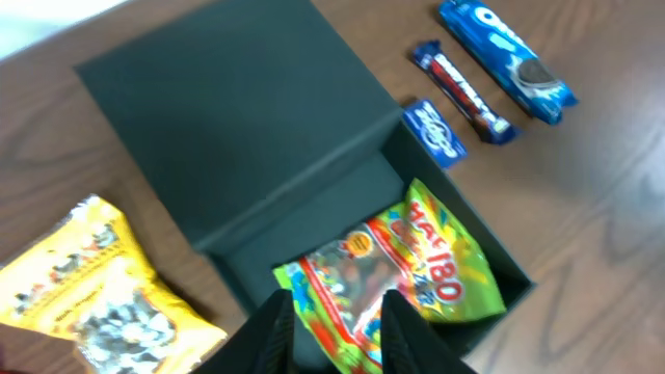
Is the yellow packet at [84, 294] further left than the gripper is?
yes
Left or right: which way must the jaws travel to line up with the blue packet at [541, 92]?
right
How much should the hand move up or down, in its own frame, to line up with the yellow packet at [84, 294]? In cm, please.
down: 11.1 centimeters
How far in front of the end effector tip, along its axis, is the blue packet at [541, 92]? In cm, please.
31.0 centimeters
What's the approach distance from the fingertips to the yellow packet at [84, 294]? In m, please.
0.119 meters
